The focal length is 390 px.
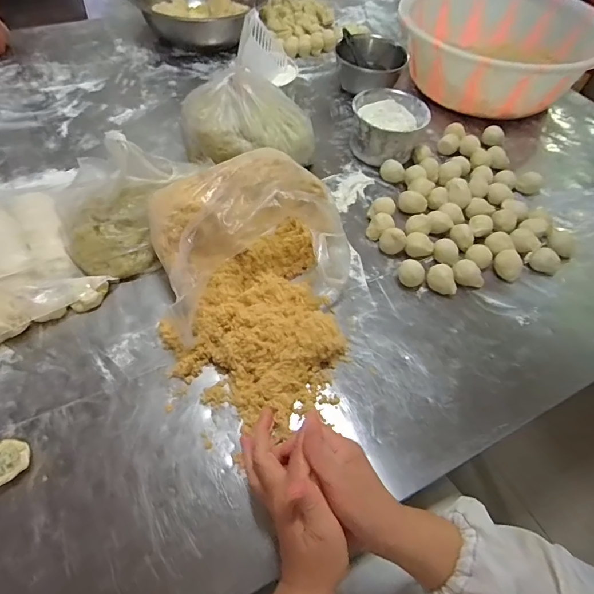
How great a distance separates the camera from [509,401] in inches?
21.01

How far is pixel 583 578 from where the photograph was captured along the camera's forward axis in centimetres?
33.7

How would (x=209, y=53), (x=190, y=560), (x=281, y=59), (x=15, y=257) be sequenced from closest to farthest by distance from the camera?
(x=190, y=560) → (x=15, y=257) → (x=281, y=59) → (x=209, y=53)

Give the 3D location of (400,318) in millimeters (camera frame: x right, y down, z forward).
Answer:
(161, 33, 608)

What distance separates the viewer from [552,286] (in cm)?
63.6

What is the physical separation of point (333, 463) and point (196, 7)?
50.44 inches

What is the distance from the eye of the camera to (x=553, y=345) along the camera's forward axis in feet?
1.94

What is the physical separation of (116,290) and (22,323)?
0.13 m

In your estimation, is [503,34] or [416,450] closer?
[416,450]

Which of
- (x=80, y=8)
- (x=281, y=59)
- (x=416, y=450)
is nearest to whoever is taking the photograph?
(x=416, y=450)

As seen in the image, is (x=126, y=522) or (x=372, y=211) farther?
(x=372, y=211)

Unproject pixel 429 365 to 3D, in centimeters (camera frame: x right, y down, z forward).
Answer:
(18.9, 9.8, 56.1)

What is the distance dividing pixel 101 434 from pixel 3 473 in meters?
0.10

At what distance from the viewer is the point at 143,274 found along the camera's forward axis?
0.63 m

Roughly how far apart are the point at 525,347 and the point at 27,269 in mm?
745

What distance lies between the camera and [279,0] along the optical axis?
3.664 ft

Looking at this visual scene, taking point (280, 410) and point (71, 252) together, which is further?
point (71, 252)

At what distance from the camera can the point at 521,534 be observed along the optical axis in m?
0.35

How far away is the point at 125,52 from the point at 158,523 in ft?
3.60

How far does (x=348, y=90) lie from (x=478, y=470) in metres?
1.12

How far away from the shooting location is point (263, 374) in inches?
20.37

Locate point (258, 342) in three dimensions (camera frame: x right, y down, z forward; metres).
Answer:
(-0.051, 0.060, 0.520)

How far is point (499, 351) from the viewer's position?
1.877ft
